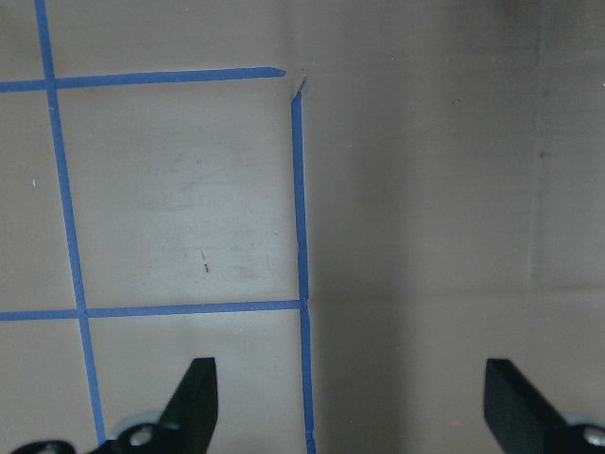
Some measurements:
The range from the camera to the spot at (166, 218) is 0.45 m.
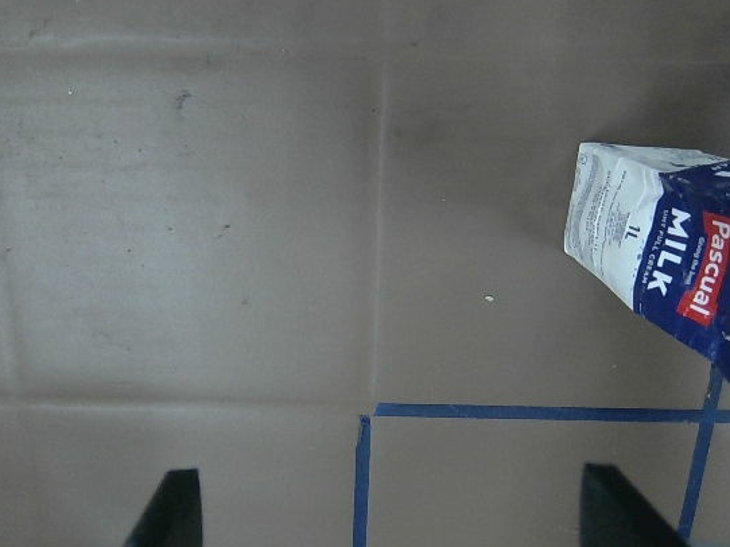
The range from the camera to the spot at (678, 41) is 0.37 m.
